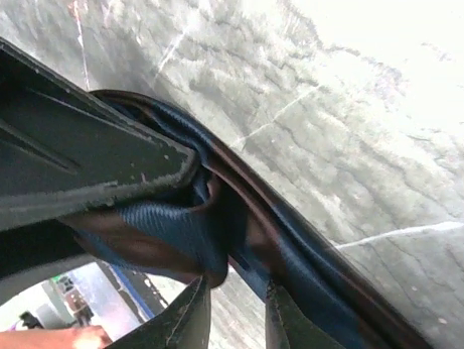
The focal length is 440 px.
<question>What's the distance between the gripper's fingertips and the fabric @ [222, 223]?</question>
<answer>2.3cm</answer>
